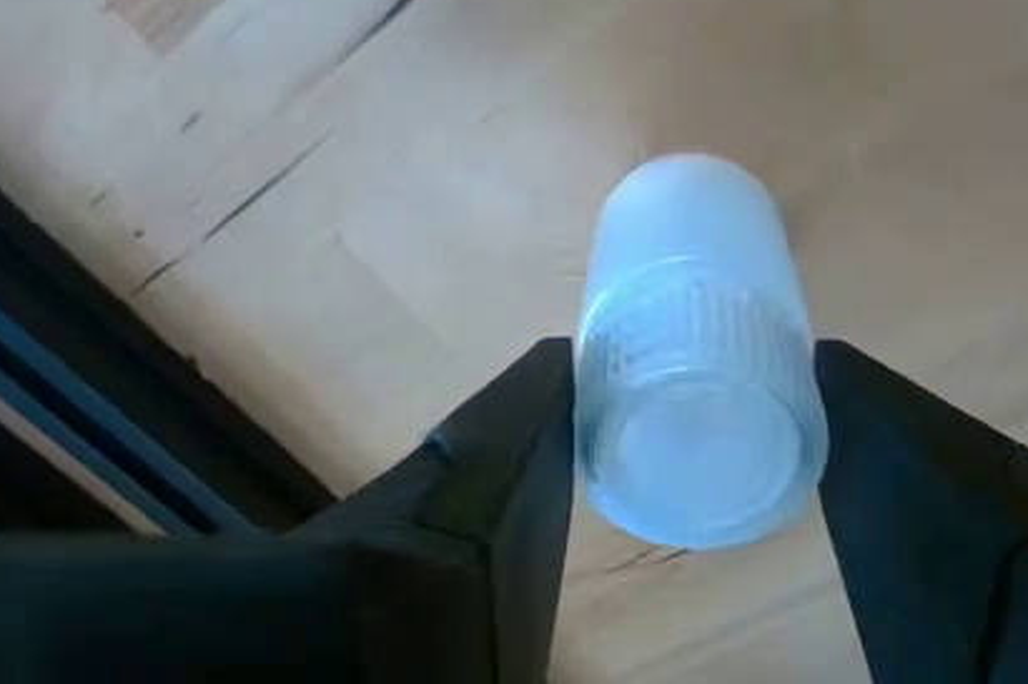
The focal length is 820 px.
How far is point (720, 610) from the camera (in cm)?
19.6
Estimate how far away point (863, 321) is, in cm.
15.7
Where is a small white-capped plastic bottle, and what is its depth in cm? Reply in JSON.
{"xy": [688, 372], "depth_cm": 9.1}
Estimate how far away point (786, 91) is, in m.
0.138
